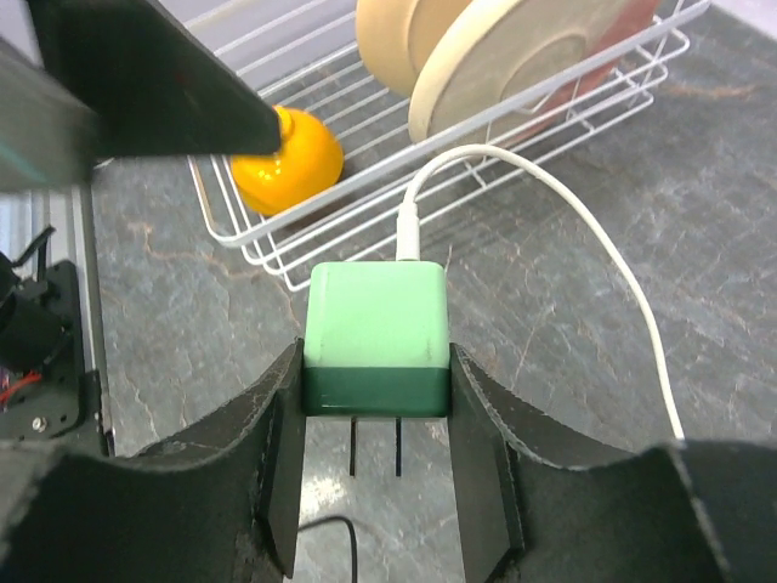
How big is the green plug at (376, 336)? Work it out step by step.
Physical size ≈ 4.3 cm
Edges: (376, 262), (376, 415)
Size in the image = 415 − 262 = 153 px
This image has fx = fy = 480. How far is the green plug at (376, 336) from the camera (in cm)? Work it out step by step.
Depth = focal length × physical size / size in the image = 480 × 4.3 / 153 = 13.5 cm
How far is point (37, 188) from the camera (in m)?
0.070
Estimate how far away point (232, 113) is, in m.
0.140
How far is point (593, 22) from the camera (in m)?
0.318
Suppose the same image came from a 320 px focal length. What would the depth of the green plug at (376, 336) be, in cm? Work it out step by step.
Depth = focal length × physical size / size in the image = 320 × 4.3 / 153 = 9.0 cm
